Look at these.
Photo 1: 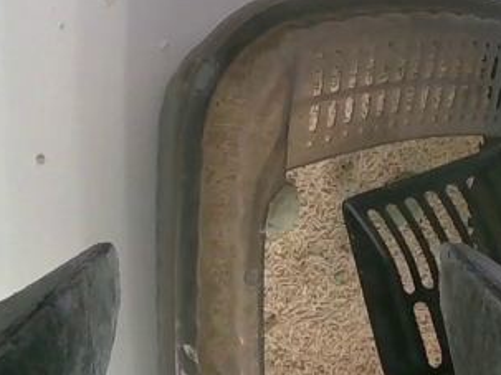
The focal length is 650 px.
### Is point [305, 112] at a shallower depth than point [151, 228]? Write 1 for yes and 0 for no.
1

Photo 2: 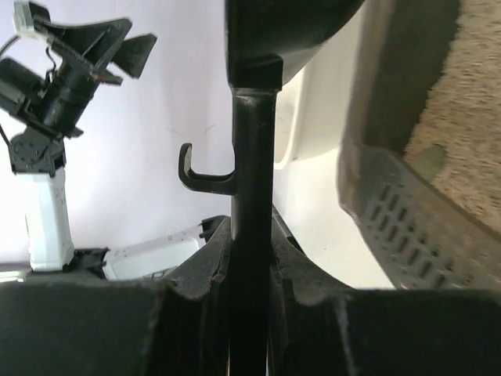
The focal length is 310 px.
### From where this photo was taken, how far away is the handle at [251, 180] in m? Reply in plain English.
I'd say 0.09 m.

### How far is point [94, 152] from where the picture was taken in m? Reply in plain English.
Looks like 0.80 m.

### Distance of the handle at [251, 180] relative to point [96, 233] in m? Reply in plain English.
Looks like 0.93 m.

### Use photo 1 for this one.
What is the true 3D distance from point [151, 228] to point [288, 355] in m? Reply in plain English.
Estimated: 0.12 m.

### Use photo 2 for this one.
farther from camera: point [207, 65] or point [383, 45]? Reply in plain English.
It's point [207, 65].

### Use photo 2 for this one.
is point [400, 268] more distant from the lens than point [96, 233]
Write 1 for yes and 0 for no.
0

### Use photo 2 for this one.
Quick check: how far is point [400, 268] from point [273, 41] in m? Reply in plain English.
Around 0.16 m, point to point.

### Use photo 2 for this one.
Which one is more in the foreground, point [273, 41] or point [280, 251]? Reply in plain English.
Point [273, 41], by the look of it.

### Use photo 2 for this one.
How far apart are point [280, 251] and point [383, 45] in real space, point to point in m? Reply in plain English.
Close to 0.17 m.

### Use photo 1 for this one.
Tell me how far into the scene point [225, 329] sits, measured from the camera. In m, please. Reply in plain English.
Roughly 0.26 m from the viewpoint.

